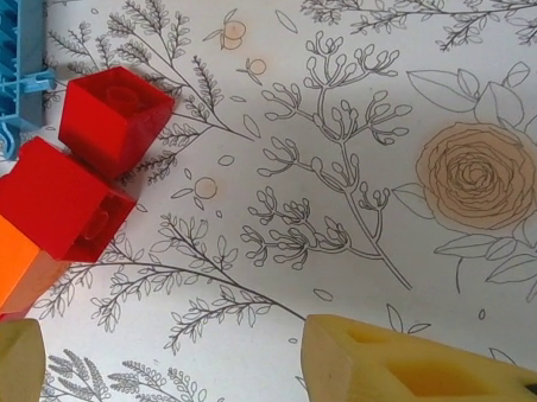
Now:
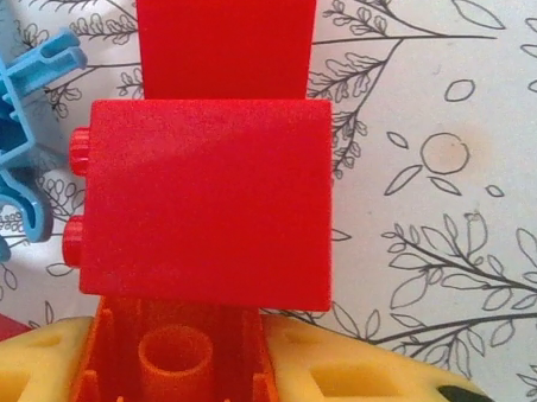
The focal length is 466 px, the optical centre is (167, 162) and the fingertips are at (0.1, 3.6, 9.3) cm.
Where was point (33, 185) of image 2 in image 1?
[15, 134]
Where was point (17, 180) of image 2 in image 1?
[7, 129]
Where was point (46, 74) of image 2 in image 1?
[36, 87]
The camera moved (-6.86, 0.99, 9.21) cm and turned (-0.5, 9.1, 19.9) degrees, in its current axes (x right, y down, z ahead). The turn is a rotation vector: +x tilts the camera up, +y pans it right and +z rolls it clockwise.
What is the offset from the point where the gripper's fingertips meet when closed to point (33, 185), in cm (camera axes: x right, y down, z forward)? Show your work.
In image 1: (15, 134)
Lens distortion: small
With the camera's turn undone = (15, 134) rotated by (0.5, -9.1, -19.9) degrees = (-72, 198)
Parallax in x = -72 - 33 = -105 px
Pixels from centre = -72 - 167 = -239 px
Depth = (focal length * move right - pixels from centre * move ahead) / parallax = (466 * (-6.86) - (-239) * 9.21) / (-105) = (-3196.76 - (-2201.19)) / (-105) = -995.57 / (-105) = 9.5 cm
Right of the camera = (x - centre x) * depth / focal length = (33 - 167) * 9.5 / 466 = -2.7 cm
Down from the camera = (y - centre y) * depth / focal length = (185 - 162) * 9.5 / 466 = 0.5 cm
From the fingertips = (right, down, depth) - fingertips = (-2.7, 0.5, 9.5) - (0.1, 3.6, 9.3) = (-2.8, -3.1, 0.2) cm
Between the fingers? no
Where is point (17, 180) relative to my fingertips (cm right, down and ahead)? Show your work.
In image 1: (7, 129)
Lens distortion: small
With the camera's turn undone = (7, 129) rotated by (0.5, -9.1, -19.9) degrees = (-82, 196)
Parallax in x = -82 - 17 = -99 px
Pixels from centre = -82 - 167 = -249 px
Depth = (focal length * move right - pixels from centre * move ahead) / parallax = (466 * (-6.86) - (-249) * 9.21) / (-99) = (-3196.76 - (-2293.29)) / (-99) = -903.47 / (-99) = 9.1 cm
Right of the camera = (x - centre x) * depth / focal length = (17 - 167) * 9.1 / 466 = -2.9 cm
Down from the camera = (y - centre y) * depth / focal length = (180 - 162) * 9.1 / 466 = 0.4 cm
From the fingertips = (right, down, depth) - fingertips = (-2.9, 0.4, 9.1) - (0.1, 3.6, 9.3) = (-3.0, -3.2, -0.2) cm
Between the fingers? no
